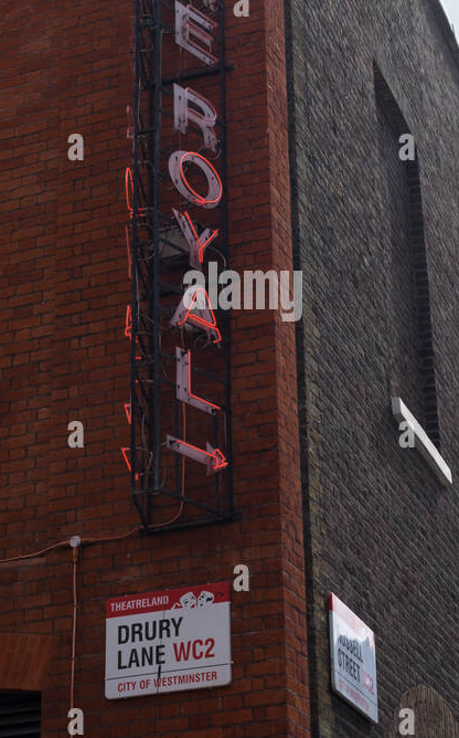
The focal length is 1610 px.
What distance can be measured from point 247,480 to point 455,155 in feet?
24.7

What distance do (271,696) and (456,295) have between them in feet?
22.4

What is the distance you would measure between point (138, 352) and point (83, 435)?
612mm

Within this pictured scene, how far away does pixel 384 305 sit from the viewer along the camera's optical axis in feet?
39.9

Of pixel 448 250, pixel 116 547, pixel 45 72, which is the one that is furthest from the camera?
pixel 448 250

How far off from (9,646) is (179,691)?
117cm

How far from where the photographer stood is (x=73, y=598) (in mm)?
9241

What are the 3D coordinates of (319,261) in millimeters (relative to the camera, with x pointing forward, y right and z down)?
(10493, 589, -704)

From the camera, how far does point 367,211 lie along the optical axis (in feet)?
39.6

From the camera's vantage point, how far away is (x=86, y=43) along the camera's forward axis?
10.8 metres

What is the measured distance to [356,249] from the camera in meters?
11.5

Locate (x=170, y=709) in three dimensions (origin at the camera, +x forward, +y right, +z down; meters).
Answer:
(8.71, -0.32, 1.84)

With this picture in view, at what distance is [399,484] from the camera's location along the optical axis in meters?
11.5

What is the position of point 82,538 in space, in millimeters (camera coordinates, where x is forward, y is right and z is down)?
(9360, -856, 984)

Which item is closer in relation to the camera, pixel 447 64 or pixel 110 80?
pixel 110 80

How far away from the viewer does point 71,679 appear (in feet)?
29.6

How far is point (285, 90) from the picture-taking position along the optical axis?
10.5 metres

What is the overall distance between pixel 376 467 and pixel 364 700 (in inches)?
74.6

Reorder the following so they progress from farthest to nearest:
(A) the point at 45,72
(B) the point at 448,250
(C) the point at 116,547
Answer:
(B) the point at 448,250 → (A) the point at 45,72 → (C) the point at 116,547

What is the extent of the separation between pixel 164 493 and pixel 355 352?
102 inches

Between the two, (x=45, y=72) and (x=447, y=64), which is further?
(x=447, y=64)

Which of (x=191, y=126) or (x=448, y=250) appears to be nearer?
(x=191, y=126)

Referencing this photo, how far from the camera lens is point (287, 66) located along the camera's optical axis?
418 inches
